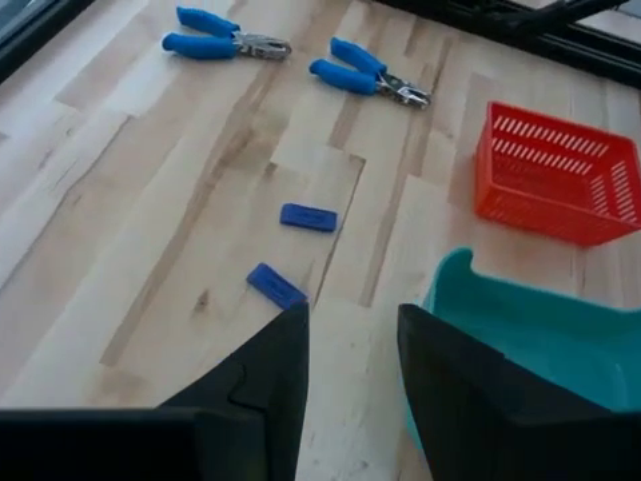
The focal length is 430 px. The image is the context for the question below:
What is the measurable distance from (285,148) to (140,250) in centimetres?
16.9

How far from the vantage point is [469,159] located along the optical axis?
0.461m

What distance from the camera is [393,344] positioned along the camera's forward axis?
343mm

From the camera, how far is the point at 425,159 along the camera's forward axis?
1.481ft

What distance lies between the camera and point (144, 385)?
0.299 metres

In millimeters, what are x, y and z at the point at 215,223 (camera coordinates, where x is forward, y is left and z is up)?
(374, 91, 14)

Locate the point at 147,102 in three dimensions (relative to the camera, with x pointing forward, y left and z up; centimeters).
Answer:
(43.2, 17.4, 13.9)

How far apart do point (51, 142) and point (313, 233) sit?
25.4 centimetres

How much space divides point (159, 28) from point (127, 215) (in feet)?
0.838

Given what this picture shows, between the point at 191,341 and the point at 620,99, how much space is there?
59.8 centimetres

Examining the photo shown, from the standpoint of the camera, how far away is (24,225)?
34.5 cm

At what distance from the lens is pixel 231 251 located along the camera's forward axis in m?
0.363

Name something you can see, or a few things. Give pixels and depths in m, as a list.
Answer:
- wooden table [84, 229]: 0.352 m
- red basket [565, 174]: 0.464 m
- green tray [525, 321]: 0.354 m

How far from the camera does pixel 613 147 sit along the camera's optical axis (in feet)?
1.426

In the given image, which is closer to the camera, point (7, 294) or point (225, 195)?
point (7, 294)

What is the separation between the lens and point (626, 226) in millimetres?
378

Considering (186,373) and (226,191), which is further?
(226,191)

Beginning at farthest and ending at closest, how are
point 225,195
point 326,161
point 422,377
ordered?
point 326,161
point 225,195
point 422,377
